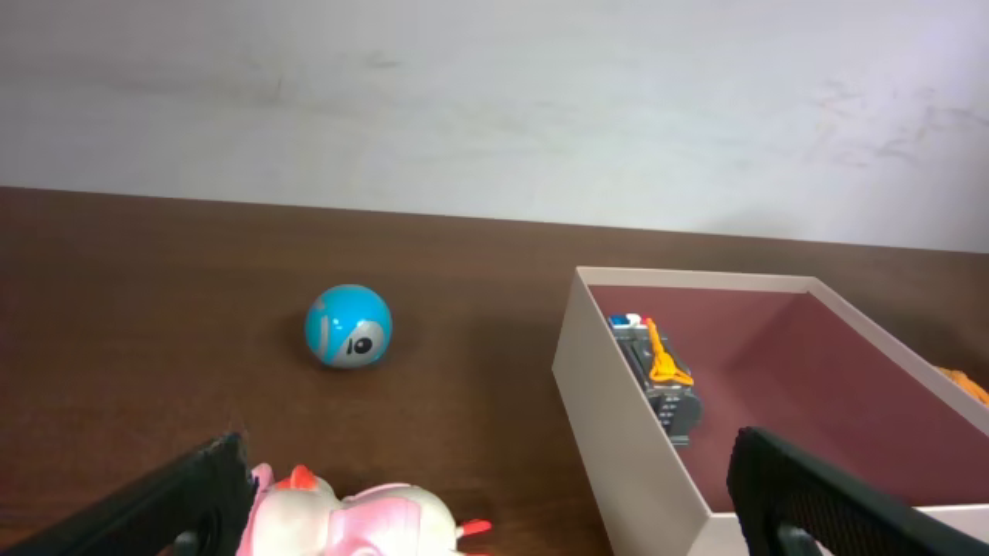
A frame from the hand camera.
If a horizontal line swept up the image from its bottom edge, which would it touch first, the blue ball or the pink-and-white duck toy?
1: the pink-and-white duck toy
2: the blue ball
1

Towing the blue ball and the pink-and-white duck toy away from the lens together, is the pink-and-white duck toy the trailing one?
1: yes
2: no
1

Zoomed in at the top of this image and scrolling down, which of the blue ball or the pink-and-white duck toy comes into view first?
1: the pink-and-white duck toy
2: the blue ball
2

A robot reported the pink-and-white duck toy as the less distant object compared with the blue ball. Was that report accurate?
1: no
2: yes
2

